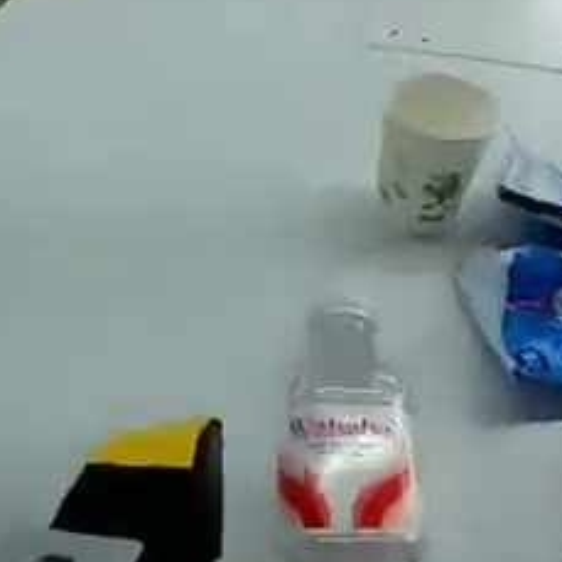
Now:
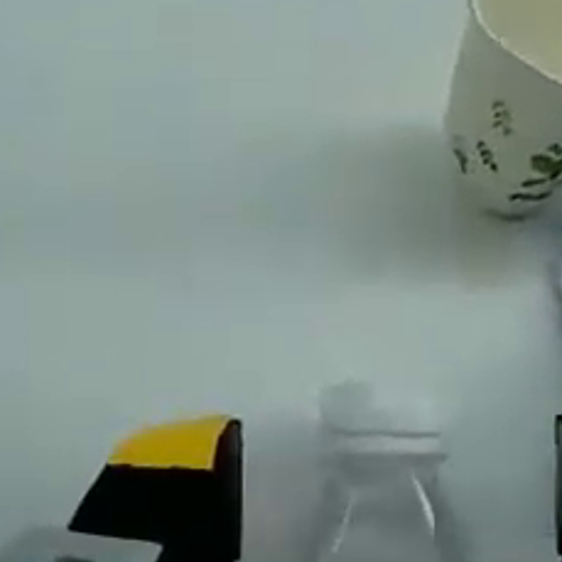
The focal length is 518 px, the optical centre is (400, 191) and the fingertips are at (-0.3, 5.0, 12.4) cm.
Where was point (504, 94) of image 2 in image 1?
[403, 150]
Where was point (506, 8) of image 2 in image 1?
[406, 105]
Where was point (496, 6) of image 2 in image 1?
[400, 105]
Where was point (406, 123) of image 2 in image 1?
[347, 184]
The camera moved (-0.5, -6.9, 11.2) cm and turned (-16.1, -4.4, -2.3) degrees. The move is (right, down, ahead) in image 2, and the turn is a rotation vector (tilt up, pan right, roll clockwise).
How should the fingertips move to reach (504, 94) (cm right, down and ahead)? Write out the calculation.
Match in image 1: (403, 150)
Lens distortion: small
Without the rotation = (403, 150) rotated by (16.1, 4.4, 2.3) degrees = (449, -3)
Shift in y = -3 - 94 = -97 px
Pixels from centre = -3 - 191 = -194 px
Depth = (focal length · move down - pixels from centre · move ahead) / shift = (518 · (-6.9) - (-194) · 11.2) / (-97) = (-3574.2 - (-2172.8)) / (-97) = -1401.4 / (-97) = 14.4 cm
Right of the camera ≈ 3.0 cm
Down from the camera ≈ -2.8 cm
Offset = (right, down, depth) - fingertips = (3.0, -2.8, 14.4) - (-0.3, 5.0, 12.4) = (3.3, -7.8, 2.0) cm
If I closed now, would that point be between the fingertips? no
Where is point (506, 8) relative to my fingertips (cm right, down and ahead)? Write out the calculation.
Match in image 1: (406, 105)
Lens distortion: too large to triangulate
Depth ≈ 16.3 cm
Right of the camera ≈ 3.6 cm
Down from the camera ≈ -6.1 cm
Offset = (right, down, depth) - fingertips = (3.6, -6.1, 16.3) - (-0.3, 5.0, 12.4) = (3.9, -11.1, 3.9) cm
If I closed now, would that point be between the fingertips? no
